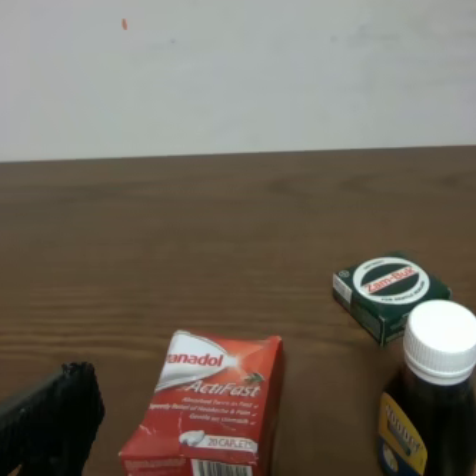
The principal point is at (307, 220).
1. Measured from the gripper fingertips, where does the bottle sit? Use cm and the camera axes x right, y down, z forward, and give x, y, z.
[5.3, 5.5, 10.2]
